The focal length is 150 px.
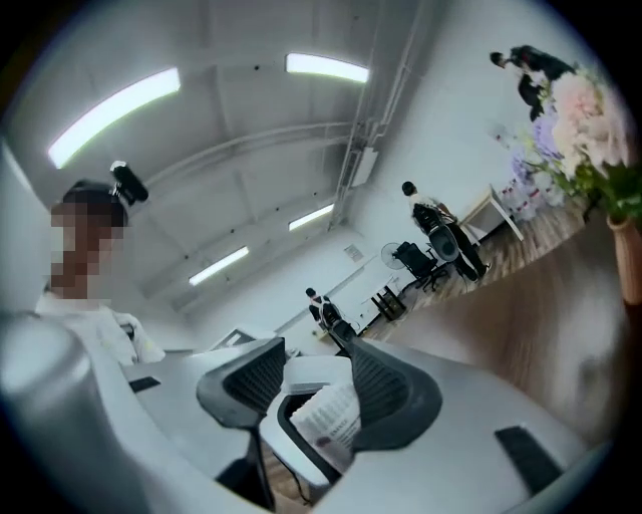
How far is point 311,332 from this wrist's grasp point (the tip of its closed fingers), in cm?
370.8

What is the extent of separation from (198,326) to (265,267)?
7.809 feet

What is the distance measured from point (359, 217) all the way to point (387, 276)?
6.417 ft

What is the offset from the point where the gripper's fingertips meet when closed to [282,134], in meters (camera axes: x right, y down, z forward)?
(-0.611, -2.101, 1.833)

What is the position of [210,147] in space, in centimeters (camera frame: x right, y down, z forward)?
(-150.4, -157.1, 147.7)

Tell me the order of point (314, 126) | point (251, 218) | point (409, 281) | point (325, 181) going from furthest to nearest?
point (409, 281) > point (325, 181) > point (251, 218) > point (314, 126)

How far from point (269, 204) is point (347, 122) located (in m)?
2.197

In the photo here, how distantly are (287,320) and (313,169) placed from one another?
11.321 feet

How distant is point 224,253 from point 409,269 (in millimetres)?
3975

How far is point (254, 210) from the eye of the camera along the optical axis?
2.642 m

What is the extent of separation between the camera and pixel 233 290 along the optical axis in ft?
11.702

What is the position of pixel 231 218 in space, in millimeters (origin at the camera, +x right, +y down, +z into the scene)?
(-1668, -830, 2508)

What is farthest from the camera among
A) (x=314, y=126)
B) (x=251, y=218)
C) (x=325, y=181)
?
(x=325, y=181)

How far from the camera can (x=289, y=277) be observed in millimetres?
3905

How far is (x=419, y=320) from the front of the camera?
1.999ft

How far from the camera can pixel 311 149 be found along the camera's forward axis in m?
2.425

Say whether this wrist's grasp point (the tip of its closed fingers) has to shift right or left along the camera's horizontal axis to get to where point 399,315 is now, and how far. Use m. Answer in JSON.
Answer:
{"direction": "right", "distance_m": 1.663}

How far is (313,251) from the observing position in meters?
4.294

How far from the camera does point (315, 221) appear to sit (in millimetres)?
4050

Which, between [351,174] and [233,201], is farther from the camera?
[351,174]

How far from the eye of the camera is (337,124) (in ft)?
7.080

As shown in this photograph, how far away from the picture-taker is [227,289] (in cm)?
355.0

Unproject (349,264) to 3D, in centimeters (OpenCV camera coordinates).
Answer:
(80.5, 4.0, 427.7)

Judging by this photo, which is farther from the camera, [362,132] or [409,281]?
[409,281]

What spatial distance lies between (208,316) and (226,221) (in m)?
2.520

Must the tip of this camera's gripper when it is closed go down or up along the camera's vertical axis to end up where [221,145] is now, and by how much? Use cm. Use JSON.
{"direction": "up", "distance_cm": 156.3}

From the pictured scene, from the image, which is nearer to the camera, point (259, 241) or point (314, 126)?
point (314, 126)
